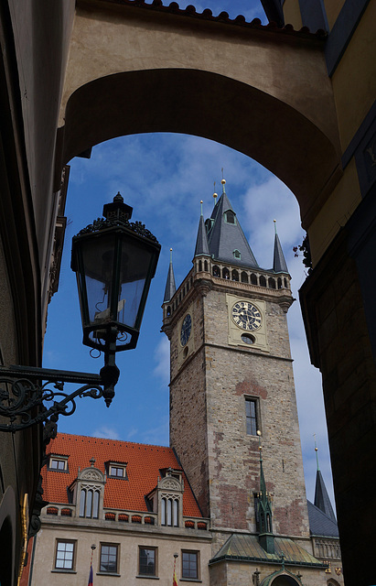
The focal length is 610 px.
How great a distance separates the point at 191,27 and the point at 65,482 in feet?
85.8

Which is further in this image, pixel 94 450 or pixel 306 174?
pixel 94 450

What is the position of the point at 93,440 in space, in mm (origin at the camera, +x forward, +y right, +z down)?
(33312, -5178, 8118)

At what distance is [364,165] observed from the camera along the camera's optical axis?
19.3 feet

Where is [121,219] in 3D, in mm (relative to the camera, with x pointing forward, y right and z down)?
(3449, -380, -419)

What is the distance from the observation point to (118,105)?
22.2ft

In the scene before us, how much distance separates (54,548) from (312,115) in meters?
23.8

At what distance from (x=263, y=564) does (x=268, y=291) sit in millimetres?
15973

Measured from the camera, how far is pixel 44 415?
2.91 meters

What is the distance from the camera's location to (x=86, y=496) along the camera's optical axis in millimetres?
27703

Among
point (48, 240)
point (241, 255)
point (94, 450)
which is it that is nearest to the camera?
point (48, 240)

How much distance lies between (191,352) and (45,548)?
1383cm

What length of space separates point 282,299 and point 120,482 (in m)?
14.6

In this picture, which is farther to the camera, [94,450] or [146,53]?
[94,450]

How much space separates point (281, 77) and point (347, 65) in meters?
0.75

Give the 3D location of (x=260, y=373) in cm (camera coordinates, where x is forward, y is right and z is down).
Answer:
(3412, 407, 451)

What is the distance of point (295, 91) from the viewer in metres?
6.91

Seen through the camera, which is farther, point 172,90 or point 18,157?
point 172,90

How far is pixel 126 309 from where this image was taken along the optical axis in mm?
3182

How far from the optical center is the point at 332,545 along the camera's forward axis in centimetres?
3041

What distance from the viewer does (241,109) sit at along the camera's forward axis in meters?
7.09

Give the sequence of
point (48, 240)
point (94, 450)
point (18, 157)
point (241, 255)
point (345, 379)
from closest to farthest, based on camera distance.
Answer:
point (18, 157) < point (345, 379) < point (48, 240) < point (94, 450) < point (241, 255)

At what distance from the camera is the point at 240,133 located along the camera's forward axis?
739 cm
